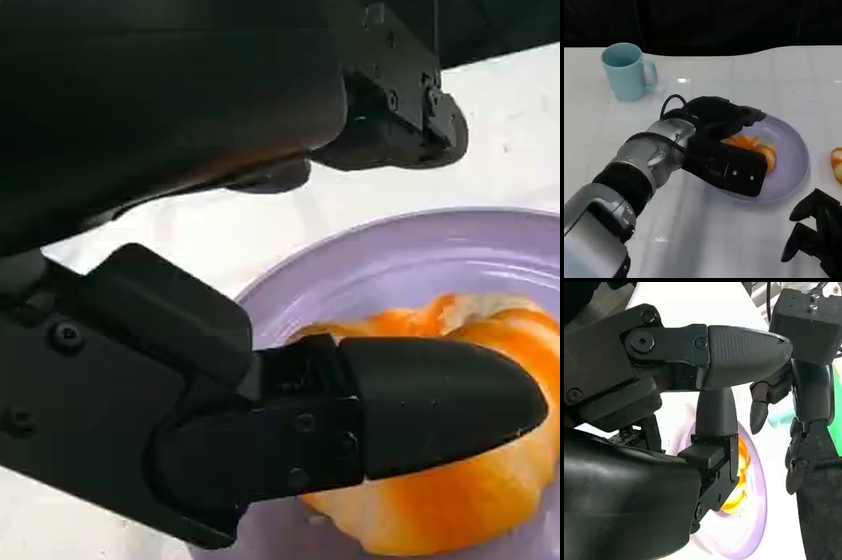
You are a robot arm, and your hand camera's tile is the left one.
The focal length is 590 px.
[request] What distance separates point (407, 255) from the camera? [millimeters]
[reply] 265
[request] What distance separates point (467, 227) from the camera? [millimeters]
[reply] 260
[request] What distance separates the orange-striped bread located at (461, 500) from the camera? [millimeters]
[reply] 147
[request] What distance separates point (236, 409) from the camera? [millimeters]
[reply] 97
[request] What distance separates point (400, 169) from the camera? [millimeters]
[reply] 367
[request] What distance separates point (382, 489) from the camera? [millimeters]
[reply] 151
